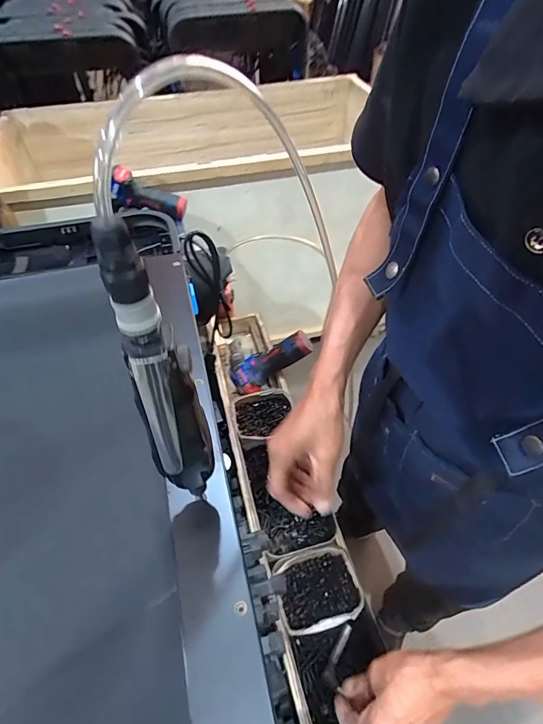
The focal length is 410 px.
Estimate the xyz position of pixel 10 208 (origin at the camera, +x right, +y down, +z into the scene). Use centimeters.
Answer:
(-64.6, -37.9, 102.0)

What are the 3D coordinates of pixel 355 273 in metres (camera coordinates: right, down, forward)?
(0.096, -0.101, 0.468)

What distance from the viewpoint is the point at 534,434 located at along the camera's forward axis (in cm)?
28.1

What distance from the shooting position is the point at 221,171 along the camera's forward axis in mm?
1096

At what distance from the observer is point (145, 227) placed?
81.1 cm

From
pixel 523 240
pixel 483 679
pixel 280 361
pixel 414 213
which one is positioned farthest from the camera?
pixel 280 361

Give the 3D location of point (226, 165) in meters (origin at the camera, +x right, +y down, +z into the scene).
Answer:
(-0.121, -0.529, 1.108)

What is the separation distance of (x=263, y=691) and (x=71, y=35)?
1.71m

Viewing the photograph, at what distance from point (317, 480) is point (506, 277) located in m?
0.27

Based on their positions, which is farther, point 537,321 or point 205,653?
point 205,653

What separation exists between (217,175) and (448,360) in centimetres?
96.2

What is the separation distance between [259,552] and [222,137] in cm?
157.9

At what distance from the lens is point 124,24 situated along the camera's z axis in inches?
51.54

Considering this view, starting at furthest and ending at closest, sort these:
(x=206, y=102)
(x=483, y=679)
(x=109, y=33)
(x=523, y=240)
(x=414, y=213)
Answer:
(x=206, y=102), (x=109, y=33), (x=483, y=679), (x=414, y=213), (x=523, y=240)

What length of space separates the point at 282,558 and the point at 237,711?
31.9cm

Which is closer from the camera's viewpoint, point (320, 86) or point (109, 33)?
point (109, 33)

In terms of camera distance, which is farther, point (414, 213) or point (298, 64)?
point (298, 64)

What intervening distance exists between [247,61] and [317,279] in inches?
37.37

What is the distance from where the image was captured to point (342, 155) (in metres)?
1.16

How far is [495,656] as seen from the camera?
38.5 cm

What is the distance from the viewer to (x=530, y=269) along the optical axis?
9.49 inches

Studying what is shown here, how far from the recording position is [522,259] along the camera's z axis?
24.1cm

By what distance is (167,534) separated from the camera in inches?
15.94
